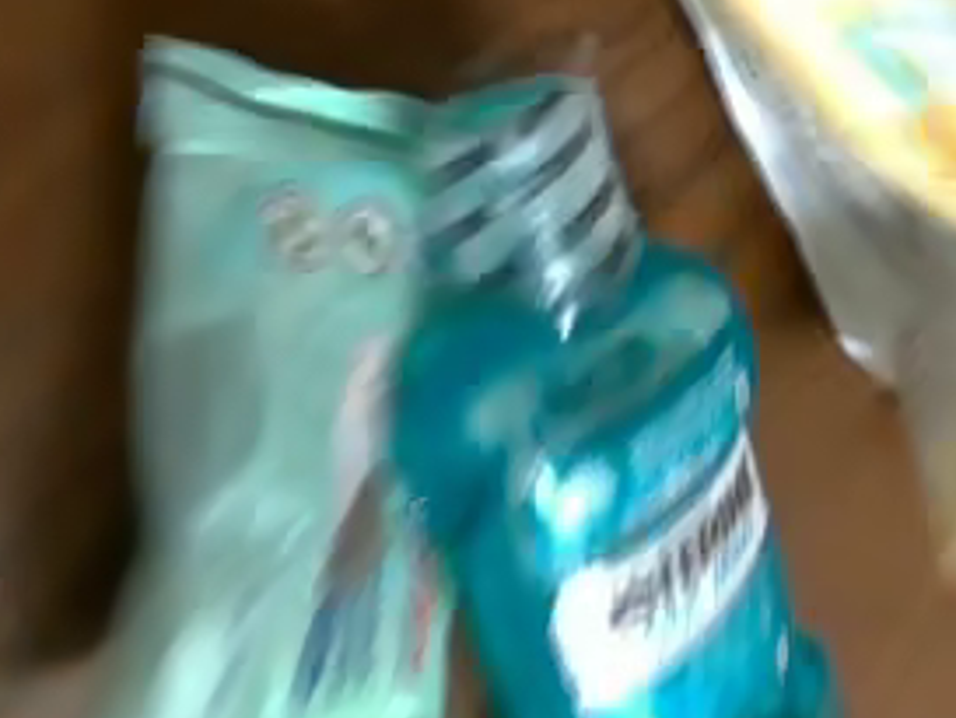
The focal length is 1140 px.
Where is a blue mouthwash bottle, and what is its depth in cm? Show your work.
Position in the image: (576, 355)
Edges: (425, 521), (746, 447)
Apparent size = sqrt((746 - 425)^2 + (521 - 447)^2) = 329 px
Real size ≈ 6.3 cm
Depth = focal length * real size / apparent size = 1140 * 6.3 / 329 = 21.8 cm
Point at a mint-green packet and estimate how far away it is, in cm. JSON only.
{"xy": [274, 691], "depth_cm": 18.4}
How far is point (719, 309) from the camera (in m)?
0.212
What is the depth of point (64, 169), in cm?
18.4
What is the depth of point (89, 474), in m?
0.190
